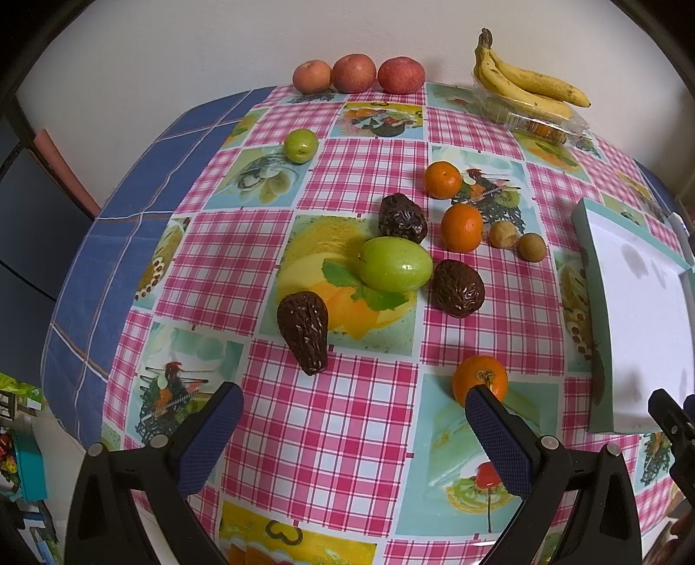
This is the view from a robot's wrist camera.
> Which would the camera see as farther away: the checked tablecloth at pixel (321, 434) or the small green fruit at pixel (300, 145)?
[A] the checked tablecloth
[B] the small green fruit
[B]
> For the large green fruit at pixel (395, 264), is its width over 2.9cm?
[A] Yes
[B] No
[A]
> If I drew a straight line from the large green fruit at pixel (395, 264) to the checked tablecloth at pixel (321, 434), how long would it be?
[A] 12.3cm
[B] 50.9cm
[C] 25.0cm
[A]
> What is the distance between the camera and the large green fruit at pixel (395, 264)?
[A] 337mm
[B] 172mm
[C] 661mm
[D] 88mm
[B]
